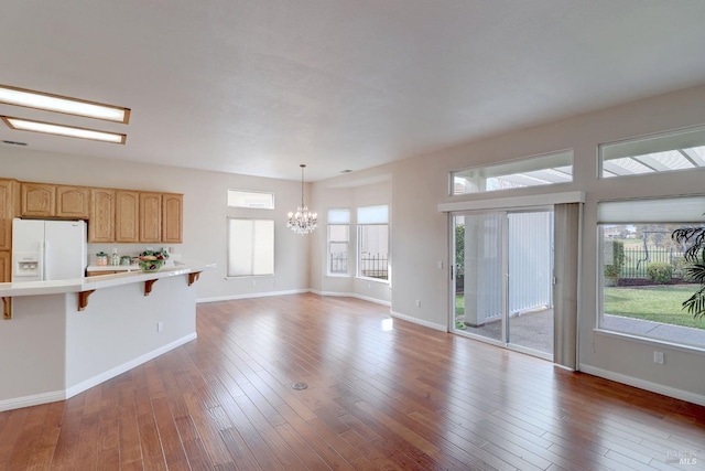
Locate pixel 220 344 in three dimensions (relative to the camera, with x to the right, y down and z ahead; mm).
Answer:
(-1955, 1620, 4891)

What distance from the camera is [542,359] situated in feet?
14.6

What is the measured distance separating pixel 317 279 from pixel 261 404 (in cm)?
602

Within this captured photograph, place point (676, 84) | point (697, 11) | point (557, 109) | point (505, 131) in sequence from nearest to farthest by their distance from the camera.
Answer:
point (697, 11), point (676, 84), point (557, 109), point (505, 131)

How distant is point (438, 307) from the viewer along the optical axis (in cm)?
580

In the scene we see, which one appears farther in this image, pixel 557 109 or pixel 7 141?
pixel 7 141

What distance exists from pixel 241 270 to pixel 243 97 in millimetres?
5549

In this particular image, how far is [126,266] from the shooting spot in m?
6.36

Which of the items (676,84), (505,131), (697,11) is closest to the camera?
(697,11)

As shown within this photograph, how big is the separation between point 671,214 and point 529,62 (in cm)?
231

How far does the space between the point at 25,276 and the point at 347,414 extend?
19.0 ft

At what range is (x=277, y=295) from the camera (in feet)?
28.9

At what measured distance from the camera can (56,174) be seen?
6.08 metres

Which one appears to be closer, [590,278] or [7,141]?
[590,278]

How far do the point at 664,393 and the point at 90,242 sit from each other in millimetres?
8733

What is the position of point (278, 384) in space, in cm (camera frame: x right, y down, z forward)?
(-81, 163, 360)

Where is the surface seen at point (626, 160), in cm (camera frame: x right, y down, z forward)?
(314, -86, 378)

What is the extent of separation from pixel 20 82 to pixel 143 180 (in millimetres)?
3869

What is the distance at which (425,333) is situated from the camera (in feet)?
18.3

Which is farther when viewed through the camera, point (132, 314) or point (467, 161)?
point (467, 161)

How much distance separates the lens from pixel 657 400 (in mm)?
3291

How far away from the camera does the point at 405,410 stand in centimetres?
305

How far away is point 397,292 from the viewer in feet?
21.9
